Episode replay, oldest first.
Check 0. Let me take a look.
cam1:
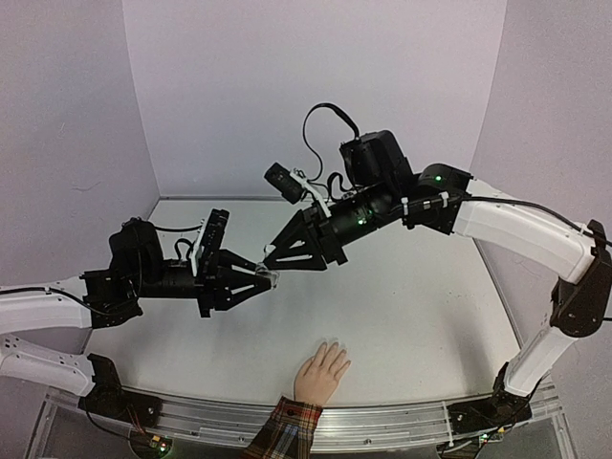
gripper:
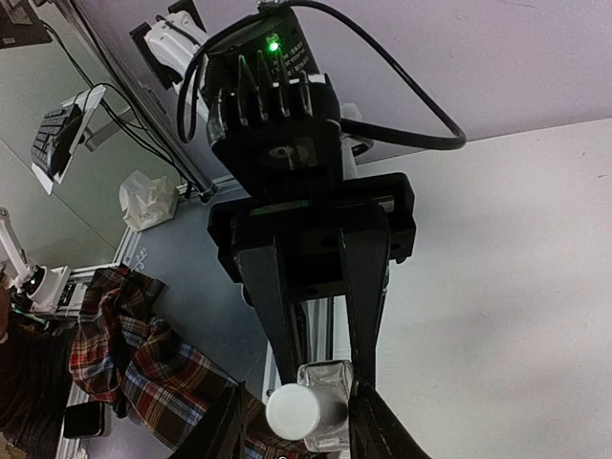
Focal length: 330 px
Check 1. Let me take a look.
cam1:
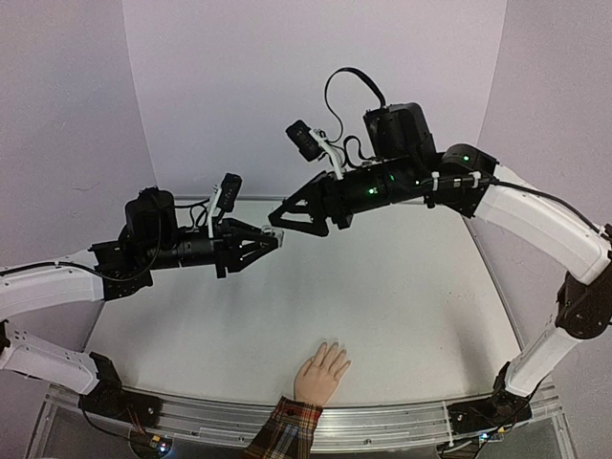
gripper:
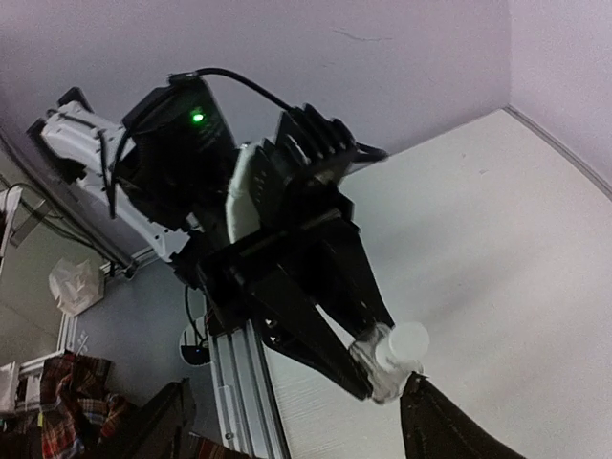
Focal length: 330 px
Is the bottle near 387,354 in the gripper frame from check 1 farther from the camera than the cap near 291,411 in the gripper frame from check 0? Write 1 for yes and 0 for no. 1
